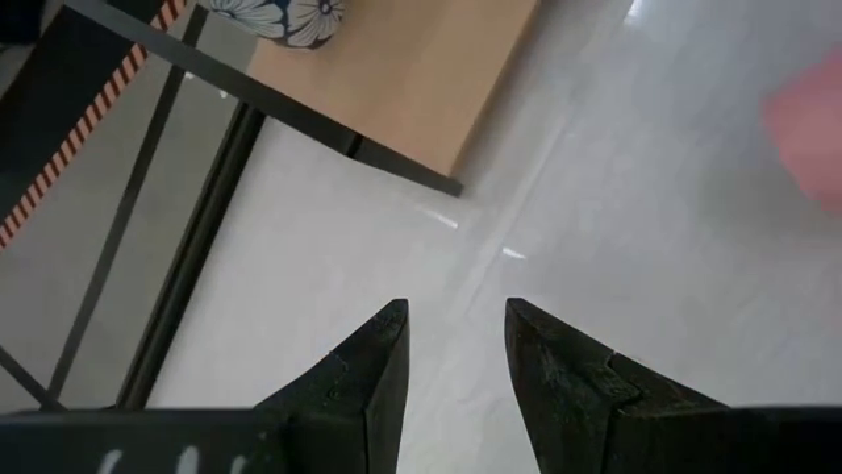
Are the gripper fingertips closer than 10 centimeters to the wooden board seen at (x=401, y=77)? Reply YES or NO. NO.
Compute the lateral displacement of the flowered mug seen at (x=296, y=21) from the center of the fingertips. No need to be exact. Probably 4 inches to the left.
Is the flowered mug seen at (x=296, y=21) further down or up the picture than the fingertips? The flowered mug seen at (x=296, y=21) is further up in the picture.
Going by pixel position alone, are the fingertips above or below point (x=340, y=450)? In the photo, the fingertips are above point (x=340, y=450).
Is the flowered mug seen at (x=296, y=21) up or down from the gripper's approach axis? Shift up.
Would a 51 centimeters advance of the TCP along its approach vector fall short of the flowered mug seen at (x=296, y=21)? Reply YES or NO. NO.
